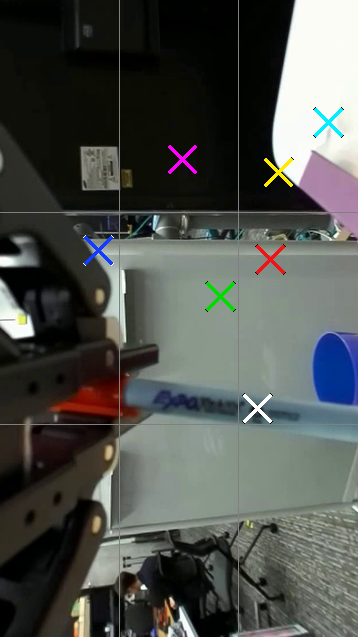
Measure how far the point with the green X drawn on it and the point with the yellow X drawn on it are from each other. 0.434 metres
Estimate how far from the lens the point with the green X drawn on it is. 1.194 metres
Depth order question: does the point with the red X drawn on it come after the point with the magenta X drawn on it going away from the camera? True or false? True
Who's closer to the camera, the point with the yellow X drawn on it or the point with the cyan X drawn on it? The point with the cyan X drawn on it
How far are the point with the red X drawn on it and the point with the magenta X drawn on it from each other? 0.485 metres
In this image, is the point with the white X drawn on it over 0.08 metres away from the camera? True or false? True
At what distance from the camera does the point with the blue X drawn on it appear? 1.085 metres
